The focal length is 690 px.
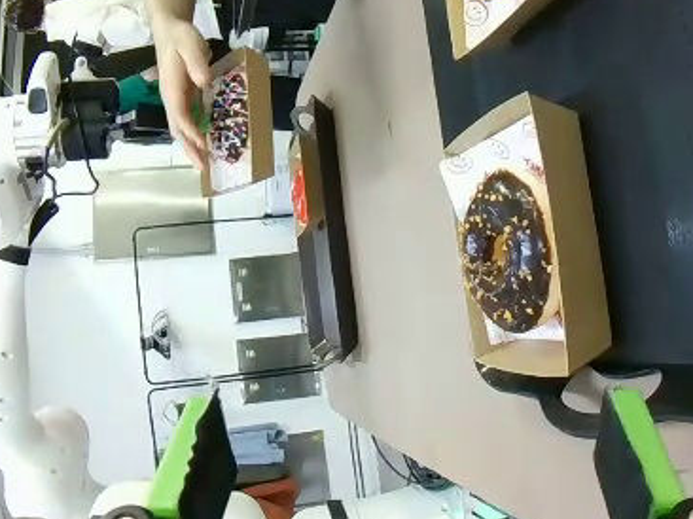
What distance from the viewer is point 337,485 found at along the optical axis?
432.6 centimetres

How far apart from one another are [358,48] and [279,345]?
12.007ft

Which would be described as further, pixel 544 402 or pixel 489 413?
pixel 489 413

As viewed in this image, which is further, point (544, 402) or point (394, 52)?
point (394, 52)

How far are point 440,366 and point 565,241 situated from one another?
30.5 centimetres

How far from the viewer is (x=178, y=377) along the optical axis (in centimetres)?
417.1

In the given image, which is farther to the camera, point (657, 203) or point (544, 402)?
point (544, 402)

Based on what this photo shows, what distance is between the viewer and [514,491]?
18.76 inches

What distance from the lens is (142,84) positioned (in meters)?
2.745

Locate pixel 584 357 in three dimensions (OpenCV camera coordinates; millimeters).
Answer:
(116, 49, 322)

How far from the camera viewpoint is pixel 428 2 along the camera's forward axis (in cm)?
48.5

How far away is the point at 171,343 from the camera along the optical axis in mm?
4175

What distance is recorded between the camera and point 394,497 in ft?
3.477

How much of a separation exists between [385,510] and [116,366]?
134.55 inches

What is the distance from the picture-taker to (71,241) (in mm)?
4108

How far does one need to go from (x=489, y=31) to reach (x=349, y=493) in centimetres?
429.8

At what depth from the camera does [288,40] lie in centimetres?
317.7

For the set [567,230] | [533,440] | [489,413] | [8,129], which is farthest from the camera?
[8,129]

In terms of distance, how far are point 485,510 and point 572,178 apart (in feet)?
2.314

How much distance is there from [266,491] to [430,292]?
3.893m

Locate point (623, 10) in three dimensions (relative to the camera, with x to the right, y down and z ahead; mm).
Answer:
(130, -117, 291)

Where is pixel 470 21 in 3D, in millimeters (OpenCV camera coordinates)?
(74, -145, 396)

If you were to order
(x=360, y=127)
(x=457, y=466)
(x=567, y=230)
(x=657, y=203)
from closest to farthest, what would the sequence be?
(x=657, y=203)
(x=567, y=230)
(x=457, y=466)
(x=360, y=127)
